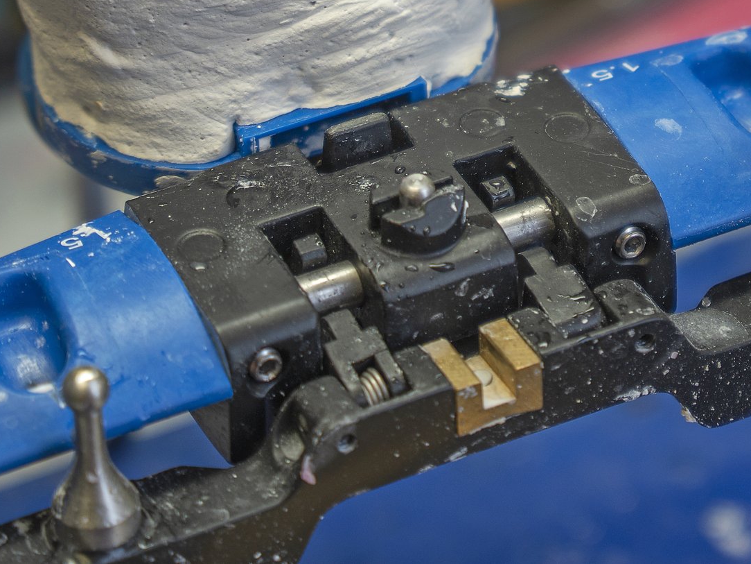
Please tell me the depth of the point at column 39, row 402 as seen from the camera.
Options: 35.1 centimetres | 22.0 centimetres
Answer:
35.1 centimetres
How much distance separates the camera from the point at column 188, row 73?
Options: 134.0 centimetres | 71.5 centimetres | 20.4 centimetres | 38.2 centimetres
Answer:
38.2 centimetres
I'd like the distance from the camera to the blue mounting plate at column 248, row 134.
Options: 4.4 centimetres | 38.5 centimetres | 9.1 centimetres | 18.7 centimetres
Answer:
38.5 centimetres
